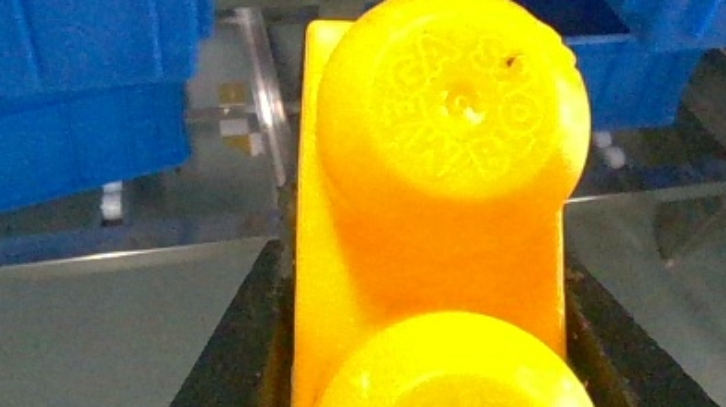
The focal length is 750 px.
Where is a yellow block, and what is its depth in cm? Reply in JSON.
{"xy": [447, 198], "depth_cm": 6.9}
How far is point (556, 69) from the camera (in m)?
0.070
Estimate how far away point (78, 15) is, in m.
0.391
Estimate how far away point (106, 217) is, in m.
0.890
